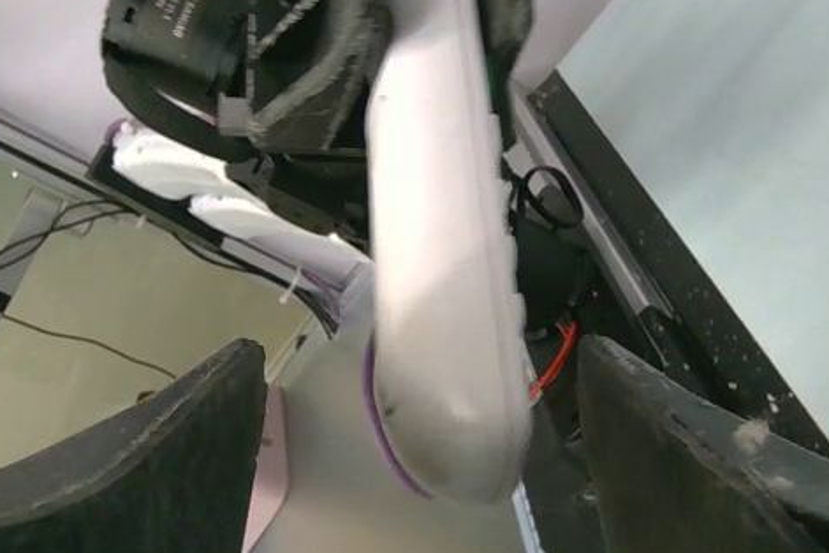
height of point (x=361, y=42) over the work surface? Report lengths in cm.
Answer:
About 24.9 centimeters.
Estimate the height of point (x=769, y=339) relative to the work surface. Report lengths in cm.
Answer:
About 0.0 centimeters.
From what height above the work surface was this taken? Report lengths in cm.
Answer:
About 27.7 centimeters.
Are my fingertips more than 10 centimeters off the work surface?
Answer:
Yes.
